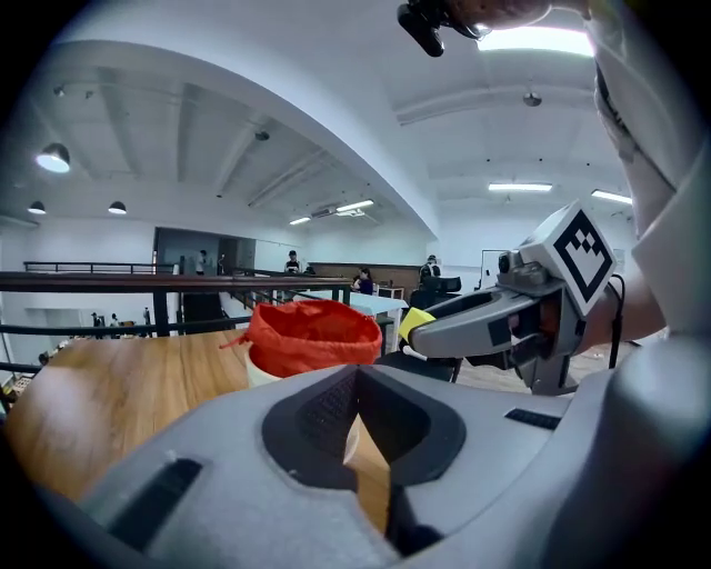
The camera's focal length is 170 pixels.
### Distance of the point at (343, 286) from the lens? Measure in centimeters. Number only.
148

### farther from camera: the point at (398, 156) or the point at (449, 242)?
point at (449, 242)

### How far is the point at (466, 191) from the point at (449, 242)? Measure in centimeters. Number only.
142

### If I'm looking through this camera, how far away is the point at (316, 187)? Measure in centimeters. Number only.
435

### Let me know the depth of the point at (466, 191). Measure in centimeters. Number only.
352

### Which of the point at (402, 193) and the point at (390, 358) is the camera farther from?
point at (402, 193)

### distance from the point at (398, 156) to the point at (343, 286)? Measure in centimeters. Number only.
208

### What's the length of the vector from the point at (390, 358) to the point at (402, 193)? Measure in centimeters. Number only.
213

